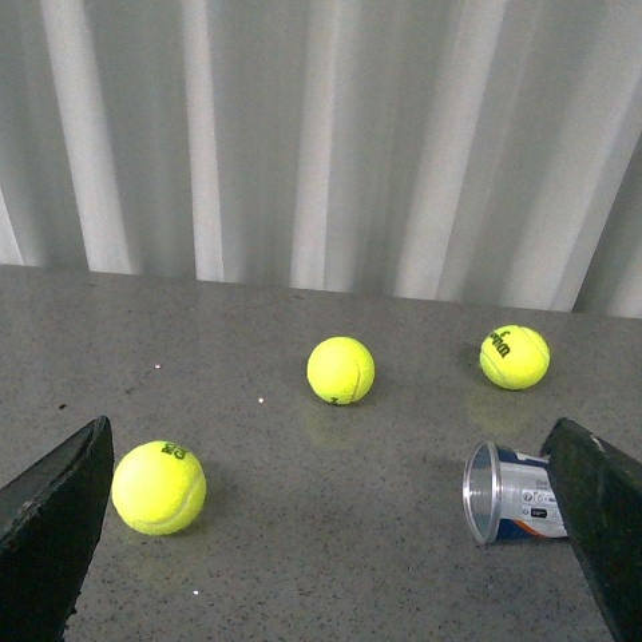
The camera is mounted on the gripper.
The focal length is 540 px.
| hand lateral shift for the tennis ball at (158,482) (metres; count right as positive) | -0.091 |
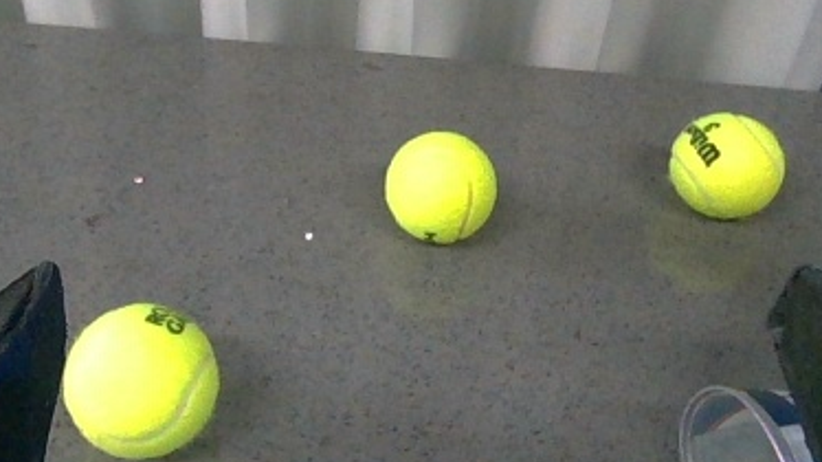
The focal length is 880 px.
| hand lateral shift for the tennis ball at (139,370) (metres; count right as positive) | -0.091 |
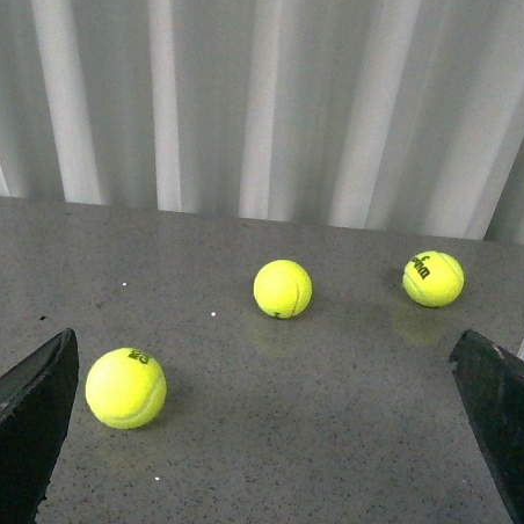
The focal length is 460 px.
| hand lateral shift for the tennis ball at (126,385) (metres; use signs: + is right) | -0.084 |
